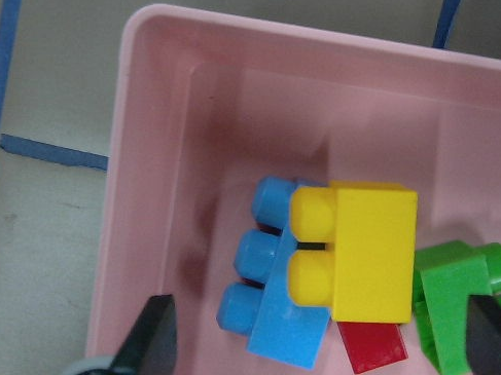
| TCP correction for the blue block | 1.4 cm left, 6.8 cm down |
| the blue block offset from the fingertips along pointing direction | 9.9 cm |
